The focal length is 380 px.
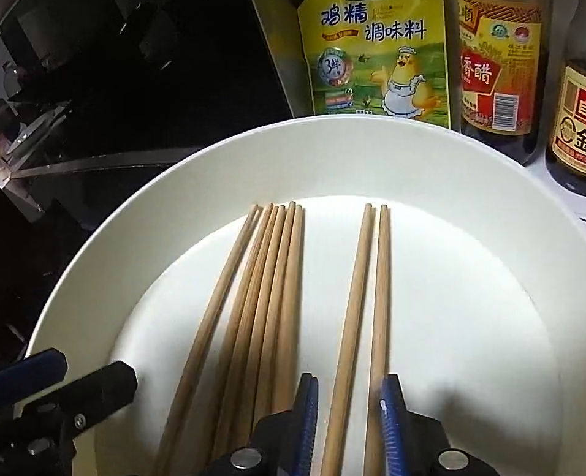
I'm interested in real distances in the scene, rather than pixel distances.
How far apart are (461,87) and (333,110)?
0.399 ft

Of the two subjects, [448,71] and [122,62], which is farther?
[122,62]

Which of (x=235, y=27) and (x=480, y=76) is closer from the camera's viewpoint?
(x=480, y=76)

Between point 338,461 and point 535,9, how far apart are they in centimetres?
27.3

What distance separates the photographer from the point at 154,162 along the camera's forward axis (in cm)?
44.1

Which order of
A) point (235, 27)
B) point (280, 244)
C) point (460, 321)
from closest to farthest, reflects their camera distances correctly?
1. point (460, 321)
2. point (280, 244)
3. point (235, 27)

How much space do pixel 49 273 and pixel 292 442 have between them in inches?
11.81

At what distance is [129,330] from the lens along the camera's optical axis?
23.4 centimetres

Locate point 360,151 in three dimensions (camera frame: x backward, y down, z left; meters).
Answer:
(-0.220, -0.052, -0.039)

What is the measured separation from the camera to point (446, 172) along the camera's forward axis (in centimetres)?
18.9

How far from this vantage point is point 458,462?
0.212 feet

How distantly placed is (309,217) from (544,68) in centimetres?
19.4

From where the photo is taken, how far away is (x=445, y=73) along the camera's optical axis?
27.1cm

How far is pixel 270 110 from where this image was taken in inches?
12.68

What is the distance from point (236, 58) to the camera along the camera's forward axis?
0.29 meters

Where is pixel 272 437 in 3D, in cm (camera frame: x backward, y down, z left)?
(-8.7, 5.0, 0.6)

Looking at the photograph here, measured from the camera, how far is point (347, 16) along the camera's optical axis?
0.913 feet

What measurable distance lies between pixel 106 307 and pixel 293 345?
0.13 m

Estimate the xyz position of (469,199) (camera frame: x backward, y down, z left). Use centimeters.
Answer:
(-18.4, -2.3, -9.2)

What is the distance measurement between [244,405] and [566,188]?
0.27 meters

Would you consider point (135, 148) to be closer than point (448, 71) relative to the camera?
No

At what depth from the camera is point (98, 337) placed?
221 millimetres

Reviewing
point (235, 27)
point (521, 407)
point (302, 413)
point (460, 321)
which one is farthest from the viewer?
point (235, 27)
